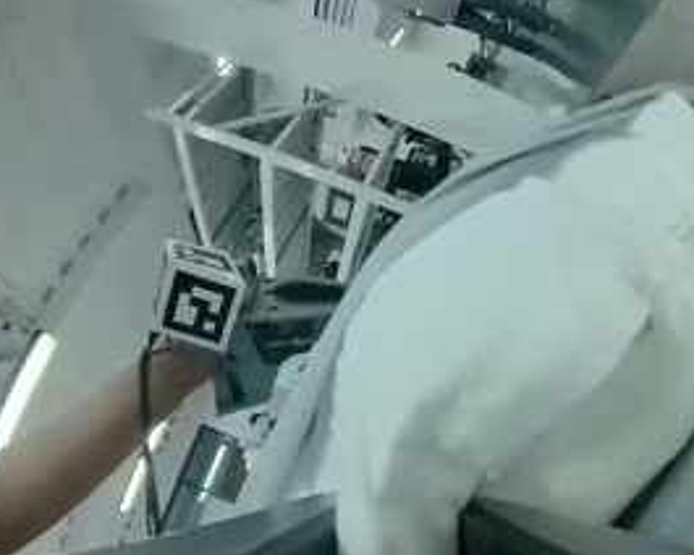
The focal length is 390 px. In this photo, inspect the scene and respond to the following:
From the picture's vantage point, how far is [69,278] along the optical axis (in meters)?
2.619

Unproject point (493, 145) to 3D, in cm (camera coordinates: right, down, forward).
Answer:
(65.8, -61.8, 168.6)

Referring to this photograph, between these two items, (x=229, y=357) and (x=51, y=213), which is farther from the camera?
(x=51, y=213)

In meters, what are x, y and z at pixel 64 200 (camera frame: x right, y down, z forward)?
(-1.887, -0.517, 2.403)

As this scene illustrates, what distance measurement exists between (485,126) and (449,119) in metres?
0.172

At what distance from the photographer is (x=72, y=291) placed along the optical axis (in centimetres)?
258.9

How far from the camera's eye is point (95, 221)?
2.781 m

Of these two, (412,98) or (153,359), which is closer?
(153,359)

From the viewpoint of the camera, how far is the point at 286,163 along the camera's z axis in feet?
5.189

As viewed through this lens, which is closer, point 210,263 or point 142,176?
point 210,263

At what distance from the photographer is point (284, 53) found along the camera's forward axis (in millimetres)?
1716

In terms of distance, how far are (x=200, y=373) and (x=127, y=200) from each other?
312.3 centimetres

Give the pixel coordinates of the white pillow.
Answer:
(553, 302)

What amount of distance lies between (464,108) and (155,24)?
1.595 meters

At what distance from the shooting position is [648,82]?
1.239 metres

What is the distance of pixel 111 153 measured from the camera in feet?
8.703

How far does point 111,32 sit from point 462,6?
8.170 feet

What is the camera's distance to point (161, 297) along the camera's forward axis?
1.033ft
